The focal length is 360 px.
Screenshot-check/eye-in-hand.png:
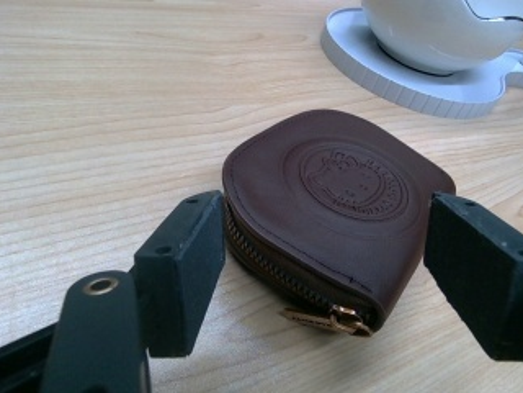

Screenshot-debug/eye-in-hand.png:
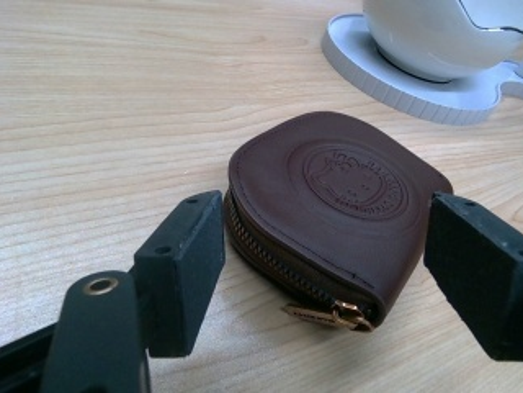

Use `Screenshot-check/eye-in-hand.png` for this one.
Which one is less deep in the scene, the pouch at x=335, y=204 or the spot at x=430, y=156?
The pouch at x=335, y=204.

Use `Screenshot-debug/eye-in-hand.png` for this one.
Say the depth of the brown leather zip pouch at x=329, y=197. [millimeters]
143 millimetres.

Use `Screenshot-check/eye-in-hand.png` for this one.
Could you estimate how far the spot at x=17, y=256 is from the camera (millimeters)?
135 millimetres.

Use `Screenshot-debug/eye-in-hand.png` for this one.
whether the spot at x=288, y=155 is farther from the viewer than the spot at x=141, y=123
No.

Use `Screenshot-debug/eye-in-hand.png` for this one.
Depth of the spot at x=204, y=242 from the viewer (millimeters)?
85 millimetres.

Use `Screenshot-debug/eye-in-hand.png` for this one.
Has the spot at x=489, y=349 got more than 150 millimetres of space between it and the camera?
No.

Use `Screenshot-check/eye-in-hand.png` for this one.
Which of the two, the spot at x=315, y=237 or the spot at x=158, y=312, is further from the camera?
The spot at x=315, y=237.

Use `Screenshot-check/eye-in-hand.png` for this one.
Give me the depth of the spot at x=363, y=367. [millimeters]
128 millimetres.

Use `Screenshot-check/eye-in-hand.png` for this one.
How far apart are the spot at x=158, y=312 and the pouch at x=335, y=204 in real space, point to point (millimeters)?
85 millimetres.

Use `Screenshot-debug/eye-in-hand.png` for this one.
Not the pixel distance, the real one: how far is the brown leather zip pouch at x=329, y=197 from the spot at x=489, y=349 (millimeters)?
80 millimetres.

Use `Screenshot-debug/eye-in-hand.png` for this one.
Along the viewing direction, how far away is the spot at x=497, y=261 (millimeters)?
70 millimetres.

